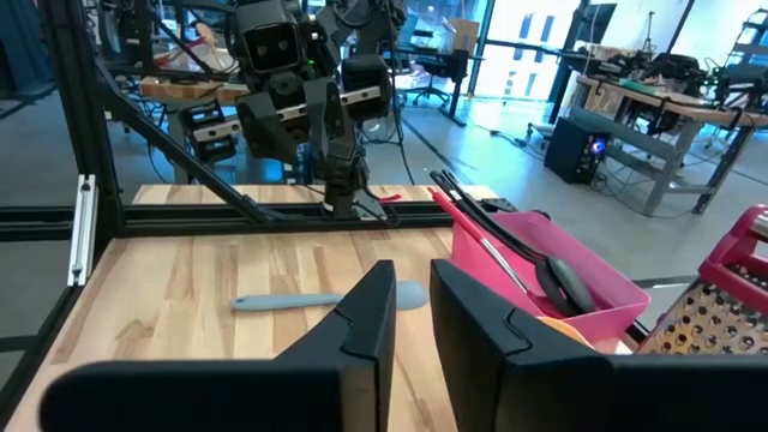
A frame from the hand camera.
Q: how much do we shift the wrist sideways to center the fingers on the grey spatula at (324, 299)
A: 88 mm left
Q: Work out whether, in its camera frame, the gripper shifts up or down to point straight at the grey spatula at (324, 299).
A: Down
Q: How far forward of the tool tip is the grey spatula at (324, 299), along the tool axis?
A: ~364 mm
